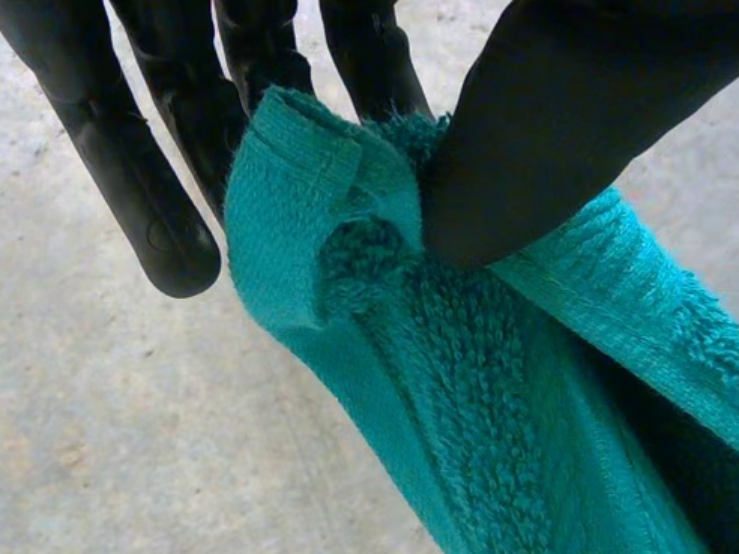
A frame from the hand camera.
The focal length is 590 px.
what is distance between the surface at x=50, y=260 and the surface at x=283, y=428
About 34.6 centimetres.
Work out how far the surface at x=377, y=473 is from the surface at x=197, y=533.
About 23.0 centimetres.
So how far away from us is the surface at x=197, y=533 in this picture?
About 66.5 centimetres.
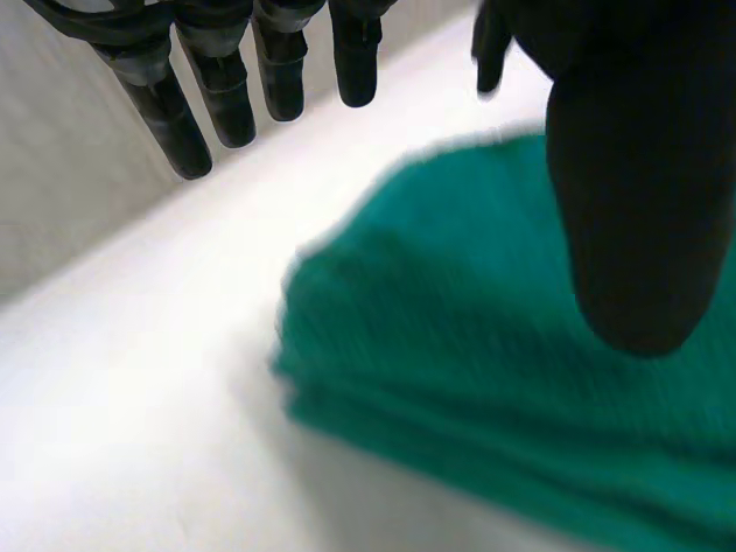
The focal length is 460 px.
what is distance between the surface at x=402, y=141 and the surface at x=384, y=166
About 4.7 centimetres.
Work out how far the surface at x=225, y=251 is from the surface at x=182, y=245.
About 8.8 centimetres.
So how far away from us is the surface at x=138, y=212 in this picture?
About 62.8 centimetres.
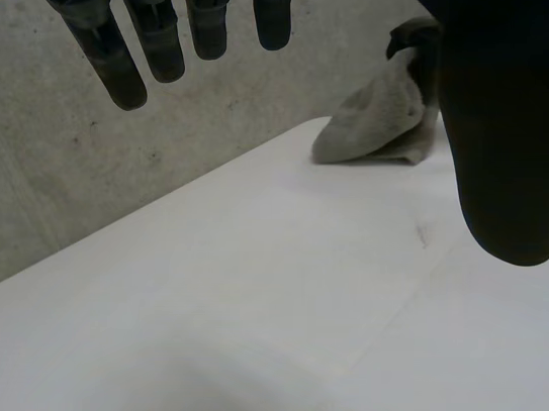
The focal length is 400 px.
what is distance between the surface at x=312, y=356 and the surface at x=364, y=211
About 22.5 centimetres.
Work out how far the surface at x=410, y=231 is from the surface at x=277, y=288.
About 15.4 centimetres.
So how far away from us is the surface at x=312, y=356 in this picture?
About 30.3 centimetres.
